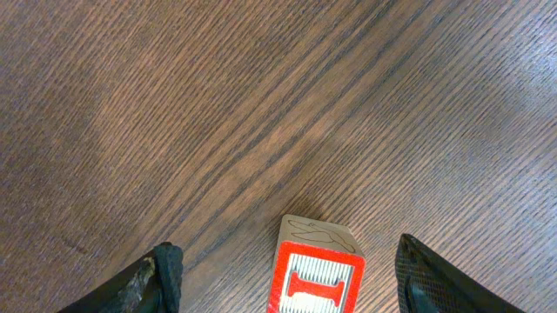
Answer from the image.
depth at the surface at (202, 252) (mm) ... 131
the surface at (189, 56) to the surface at (392, 112) dist (mm) ... 90
depth at the surface at (104, 229) (mm) ... 133
dist the surface at (37, 224) to the surface at (297, 114) (mm) ... 135
sensor-to-surface at (392, 112) distance (mm) ... 119
